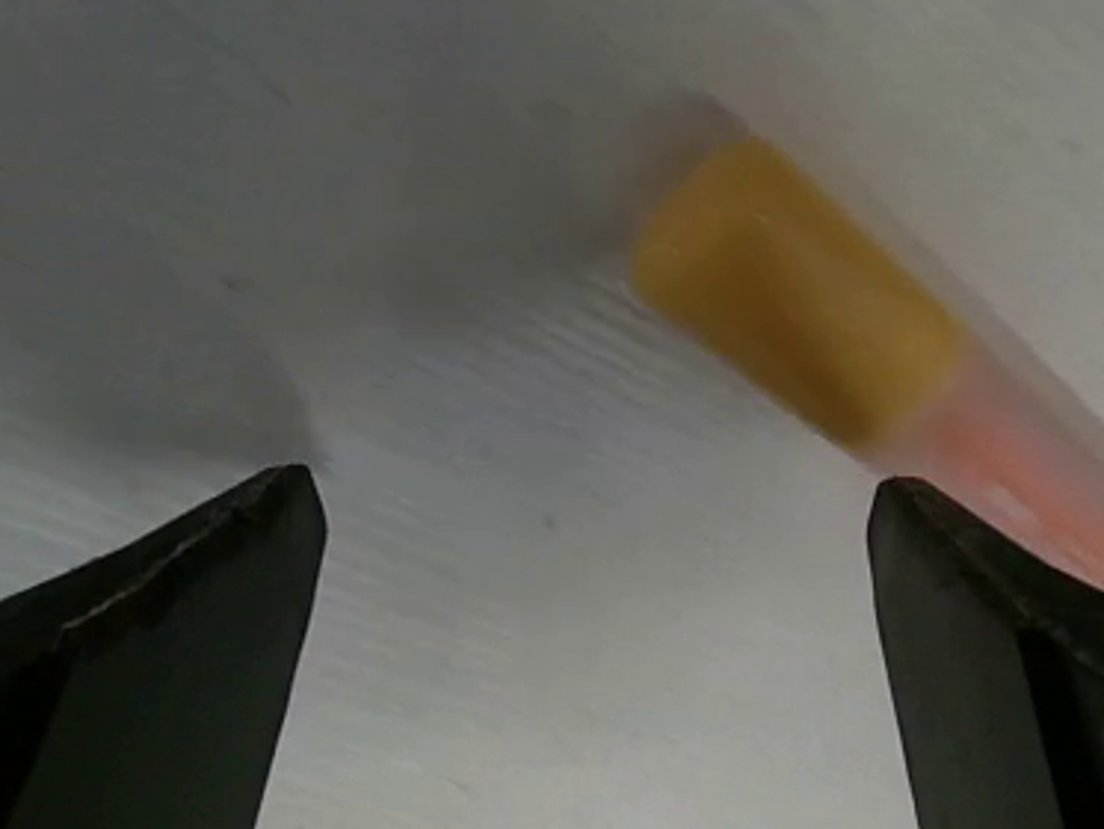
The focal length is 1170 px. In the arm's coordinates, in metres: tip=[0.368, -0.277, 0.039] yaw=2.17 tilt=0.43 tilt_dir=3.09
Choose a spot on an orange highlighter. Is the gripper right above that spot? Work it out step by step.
Orange highlighter: pixel (756, 264)
Spot straight below the gripper: (565, 430)
Error right in the picture ~ 0.019 m
Error up in the picture ~ 0.033 m
Picture right, in the arm's axes = (cos(yaw), sin(yaw)) = (cos(2.17), sin(2.17)) = (-0.564, 0.826)
Picture up, in the arm's axes = (-sin(yaw), cos(yaw)) = (-0.826, -0.564)
Move = error right * picture right + error up * picture up = 0.019 * (-0.564, 0.826) + 0.033 * (-0.826, -0.564) = (-0.038, -0.003) m
New position = tip + move = (0.368, -0.277) + (-0.038, -0.003) = (0.330, -0.280) m
Distance to move = sqrt((-0.038)**2 + (-0.003)**2) = 0.038 m
Lined up (within 0.02 m)? 0.038 >= 0.02, so no
